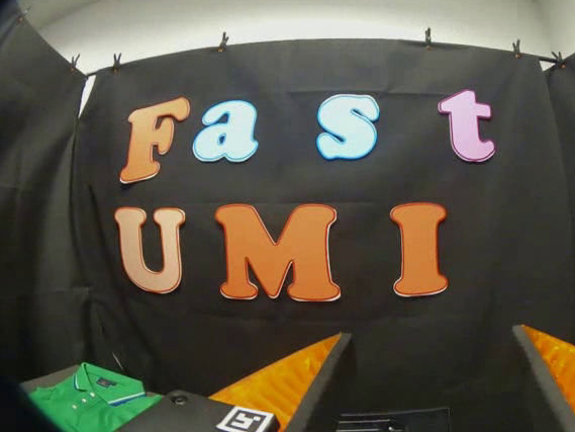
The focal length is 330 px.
Compare the depth of the spot at column 538, row 52 and the spot at column 365, row 237; which is closer to the camera? Answer in a sentence.
The spot at column 365, row 237 sits closer.
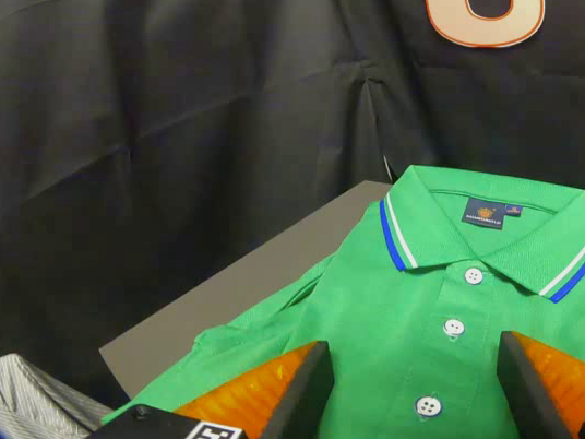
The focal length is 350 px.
Compare the depth of the spot at column 200, row 61 and the spot at column 517, row 156; which is closer to the camera? Answer in a sentence.
The spot at column 200, row 61 sits closer.
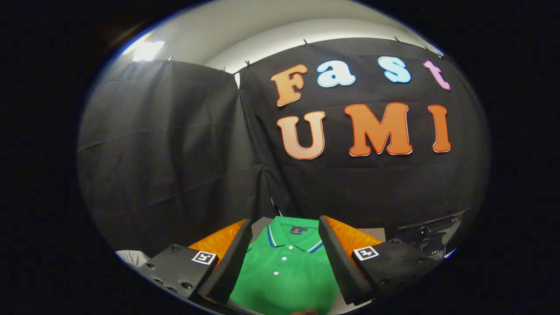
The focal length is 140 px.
Compare the depth of the spot at column 340, row 74 and the spot at column 347, row 257; which is closer to the camera? Answer in a sentence.
The spot at column 347, row 257 sits closer.
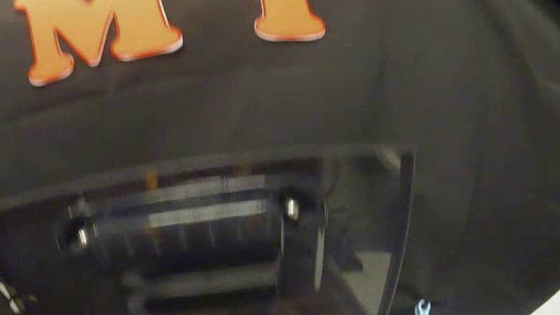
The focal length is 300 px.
Compare the depth of the spot at column 106, row 75 and the spot at column 355, row 83; which is closer to the camera? Answer in a sentence.
The spot at column 106, row 75 sits closer.
